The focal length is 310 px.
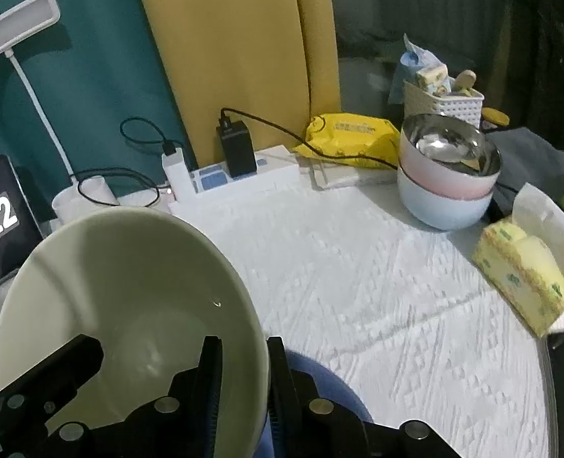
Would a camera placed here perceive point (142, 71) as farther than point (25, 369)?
Yes

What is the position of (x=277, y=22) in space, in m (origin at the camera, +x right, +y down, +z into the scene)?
(0.003, -0.255, 0.329)

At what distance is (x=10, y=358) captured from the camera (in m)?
0.088

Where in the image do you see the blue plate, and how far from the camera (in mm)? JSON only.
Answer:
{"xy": [327, 388], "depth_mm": 157}

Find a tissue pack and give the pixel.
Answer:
(526,276)

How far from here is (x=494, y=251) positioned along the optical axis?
26.1 cm

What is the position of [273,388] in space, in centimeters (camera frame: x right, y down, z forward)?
(-0.2, 4.6, 8.2)

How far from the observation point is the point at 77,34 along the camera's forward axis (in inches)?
11.09

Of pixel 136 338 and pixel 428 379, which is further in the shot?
pixel 428 379

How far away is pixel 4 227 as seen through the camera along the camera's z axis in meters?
0.335

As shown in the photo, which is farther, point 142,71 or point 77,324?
point 142,71

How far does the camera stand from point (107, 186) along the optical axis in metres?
0.394

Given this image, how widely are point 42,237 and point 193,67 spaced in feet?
1.074

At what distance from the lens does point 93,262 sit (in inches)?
4.67

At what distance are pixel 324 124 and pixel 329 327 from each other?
0.914 ft

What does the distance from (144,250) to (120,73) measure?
0.358 meters

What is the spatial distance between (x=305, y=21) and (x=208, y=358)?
394 mm

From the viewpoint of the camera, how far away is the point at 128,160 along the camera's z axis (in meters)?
0.427

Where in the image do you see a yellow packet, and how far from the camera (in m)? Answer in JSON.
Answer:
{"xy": [352, 133], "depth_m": 0.401}

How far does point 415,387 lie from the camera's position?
0.718ft

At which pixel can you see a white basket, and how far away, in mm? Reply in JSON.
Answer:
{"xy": [444, 102], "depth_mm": 358}
